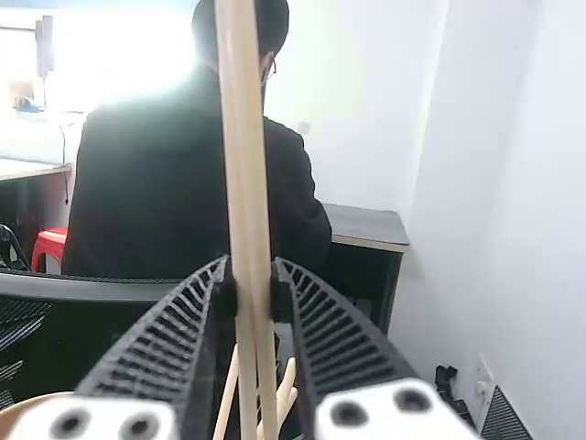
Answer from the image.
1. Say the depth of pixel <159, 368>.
0.088 meters.
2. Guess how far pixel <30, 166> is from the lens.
1.875 meters.
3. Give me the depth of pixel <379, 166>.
1.509 meters.
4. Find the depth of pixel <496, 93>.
1.298 meters.
